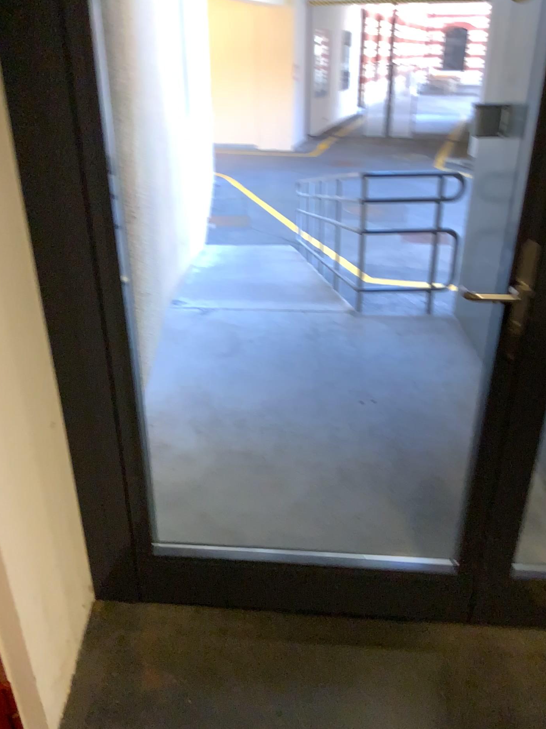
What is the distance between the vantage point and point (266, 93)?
2.93 meters

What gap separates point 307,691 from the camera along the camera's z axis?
166 centimetres

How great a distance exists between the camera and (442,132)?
3.47 meters

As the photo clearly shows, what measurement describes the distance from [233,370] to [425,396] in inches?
39.1

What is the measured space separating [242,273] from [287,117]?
114cm

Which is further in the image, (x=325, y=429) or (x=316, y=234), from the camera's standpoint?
(x=316, y=234)

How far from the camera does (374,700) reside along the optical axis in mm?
1644

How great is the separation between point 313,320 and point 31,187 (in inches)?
101

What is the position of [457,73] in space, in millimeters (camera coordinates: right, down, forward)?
(984, -1553, 3324)

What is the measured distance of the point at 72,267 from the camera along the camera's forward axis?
57.3 inches

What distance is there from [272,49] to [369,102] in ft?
2.42

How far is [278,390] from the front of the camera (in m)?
3.12

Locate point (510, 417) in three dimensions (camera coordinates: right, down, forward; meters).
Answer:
(0.61, 0.14, 1.61)

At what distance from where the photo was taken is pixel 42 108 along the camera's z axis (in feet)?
4.32

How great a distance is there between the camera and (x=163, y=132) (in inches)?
101

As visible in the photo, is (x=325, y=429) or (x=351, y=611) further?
(x=325, y=429)

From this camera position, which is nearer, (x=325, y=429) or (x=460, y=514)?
(x=460, y=514)

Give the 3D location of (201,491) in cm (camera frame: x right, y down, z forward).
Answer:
(-28, 49, 242)

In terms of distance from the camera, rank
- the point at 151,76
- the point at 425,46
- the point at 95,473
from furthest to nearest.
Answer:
1. the point at 425,46
2. the point at 151,76
3. the point at 95,473

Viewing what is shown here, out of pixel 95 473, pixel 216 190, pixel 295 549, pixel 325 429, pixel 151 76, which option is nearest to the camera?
pixel 95 473

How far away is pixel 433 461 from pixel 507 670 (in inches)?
38.1

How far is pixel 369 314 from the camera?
3.94 metres

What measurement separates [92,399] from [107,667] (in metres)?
0.76
